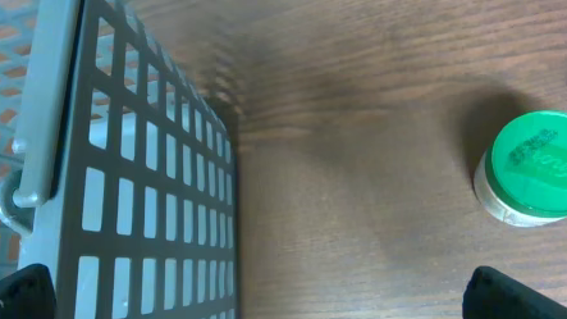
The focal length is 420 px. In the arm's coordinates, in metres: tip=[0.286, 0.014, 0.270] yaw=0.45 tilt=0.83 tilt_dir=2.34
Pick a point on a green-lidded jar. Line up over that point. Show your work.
Green-lidded jar: at (543, 178)
Spot straight below the gripper: (364, 282)
Offset right in the image ≈ 0.117 m
Offset up in the image ≈ 0.061 m
Image right, in the arm's axes = (cos(yaw), sin(yaw)) = (cos(0.45), sin(0.45)) = (0.900, 0.435)
Image up, in the arm's axes = (-sin(yaw), cos(yaw)) = (-0.435, 0.900)
Move = offset right × image right + offset up × image up = 0.117 × (0.900, 0.435) + 0.061 × (-0.435, 0.900) = (0.079, 0.106) m
New position = tip + move = (0.286, 0.014) + (0.079, 0.106) = (0.365, 0.120) m
Length of the move = √(0.079² + 0.106²) = 0.132 m
Lined up already (within 0.02 m)? 0.132 ≥ 0.02, so no
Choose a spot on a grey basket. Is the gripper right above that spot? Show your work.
Grey basket: at (8, 63)
Spot straight below the gripper: (364, 282)
Offset right in the image ≈ -0.250 m
Offset up in the image ≈ 0.161 m
Image right, in the arm's axes = (cos(yaw), sin(yaw)) = (cos(0.45), sin(0.45)) = (0.900, 0.435)
Image up, in the arm's axes = (-sin(yaw), cos(yaw)) = (-0.435, 0.900)
Move = offset right × image right + offset up × image up = -0.250 × (0.900, 0.435) + 0.161 × (-0.435, 0.900) = (-0.295, 0.036) m
New position = tip + move = (0.286, 0.014) + (-0.295, 0.036) = (-0.009, 0.050) m
Length of the move = √((-0.295)² + 0.036²) = 0.297 m
Lined up (within 0.02 m)? 0.297 ≥ 0.02, so no
